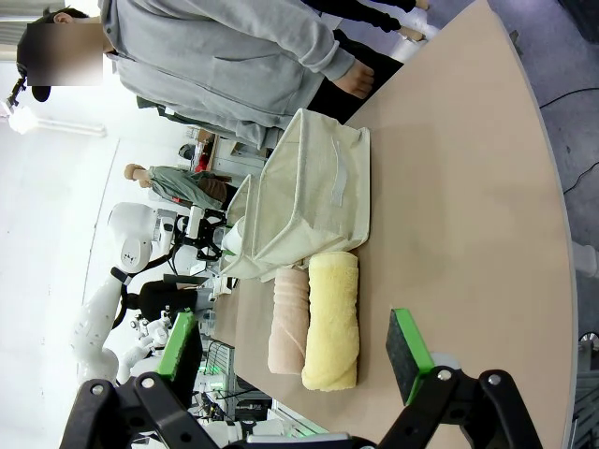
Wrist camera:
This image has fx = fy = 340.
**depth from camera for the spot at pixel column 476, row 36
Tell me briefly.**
Maybe 35.6 cm.

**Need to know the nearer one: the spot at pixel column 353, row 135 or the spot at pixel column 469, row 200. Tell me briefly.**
the spot at pixel column 469, row 200

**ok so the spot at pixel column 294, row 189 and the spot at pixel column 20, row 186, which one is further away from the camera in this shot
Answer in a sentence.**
It would be the spot at pixel column 20, row 186.

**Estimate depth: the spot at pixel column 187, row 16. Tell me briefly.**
Somewhere near 53.9 cm.

